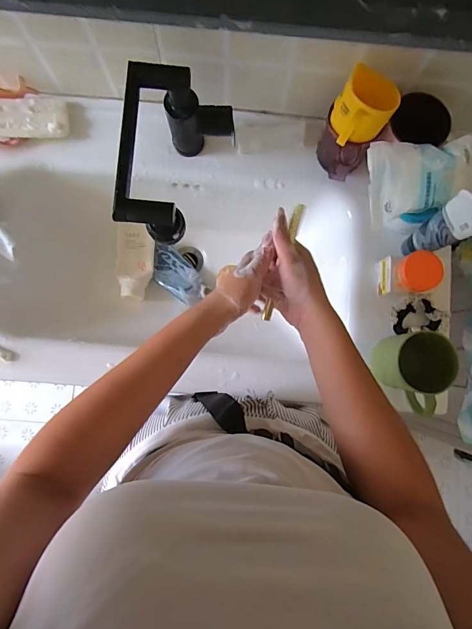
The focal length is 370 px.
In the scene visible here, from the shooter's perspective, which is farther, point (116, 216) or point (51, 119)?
point (51, 119)

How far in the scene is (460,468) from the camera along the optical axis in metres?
1.403

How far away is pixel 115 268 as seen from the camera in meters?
0.707

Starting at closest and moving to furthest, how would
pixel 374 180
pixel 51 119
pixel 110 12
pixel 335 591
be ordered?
pixel 335 591 → pixel 110 12 → pixel 374 180 → pixel 51 119

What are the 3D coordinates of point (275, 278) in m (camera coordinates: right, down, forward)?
(0.048, -0.044, 0.443)

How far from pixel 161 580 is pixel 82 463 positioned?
0.594 feet

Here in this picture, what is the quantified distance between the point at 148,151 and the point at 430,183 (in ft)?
1.436

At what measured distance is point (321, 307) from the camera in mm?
411

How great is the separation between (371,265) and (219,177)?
29.4cm

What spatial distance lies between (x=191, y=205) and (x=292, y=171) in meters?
0.190

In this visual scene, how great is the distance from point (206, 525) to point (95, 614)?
6.2 cm

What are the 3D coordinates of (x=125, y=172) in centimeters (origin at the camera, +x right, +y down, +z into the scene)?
(-12.8, -16.5, 42.8)

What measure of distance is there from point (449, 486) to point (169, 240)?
1503mm

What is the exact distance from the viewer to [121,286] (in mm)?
684

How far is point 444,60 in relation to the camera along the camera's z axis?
1.675 feet

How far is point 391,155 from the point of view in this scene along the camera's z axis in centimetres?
50.9

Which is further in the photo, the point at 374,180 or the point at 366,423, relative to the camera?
the point at 374,180

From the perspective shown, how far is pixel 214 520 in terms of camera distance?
0.202 metres

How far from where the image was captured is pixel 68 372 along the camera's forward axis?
62.3 cm

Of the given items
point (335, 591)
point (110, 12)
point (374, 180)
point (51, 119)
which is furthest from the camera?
point (51, 119)

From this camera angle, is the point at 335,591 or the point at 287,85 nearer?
the point at 335,591

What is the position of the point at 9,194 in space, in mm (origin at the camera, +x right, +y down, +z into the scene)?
(-363, -192, 592)

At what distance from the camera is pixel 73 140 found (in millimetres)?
613
